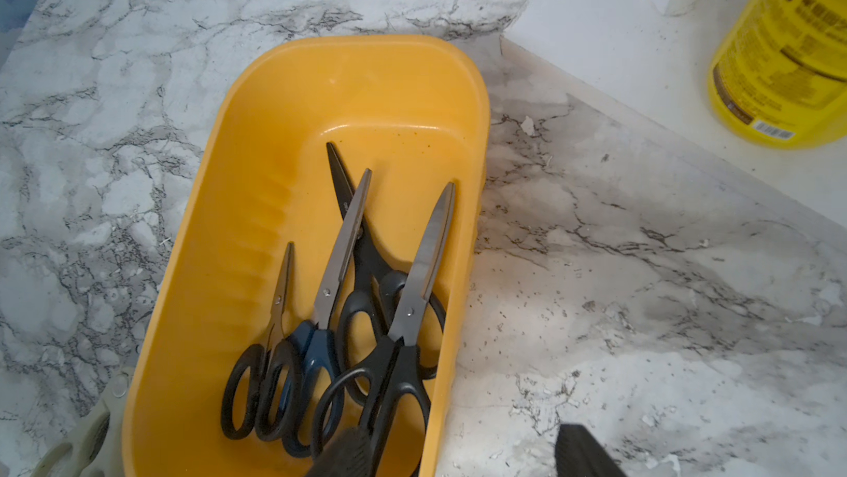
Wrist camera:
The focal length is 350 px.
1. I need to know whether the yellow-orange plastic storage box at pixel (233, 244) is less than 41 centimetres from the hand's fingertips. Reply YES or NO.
YES
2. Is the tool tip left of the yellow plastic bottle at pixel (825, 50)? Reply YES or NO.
YES
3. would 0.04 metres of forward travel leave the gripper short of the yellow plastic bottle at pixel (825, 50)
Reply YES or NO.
YES
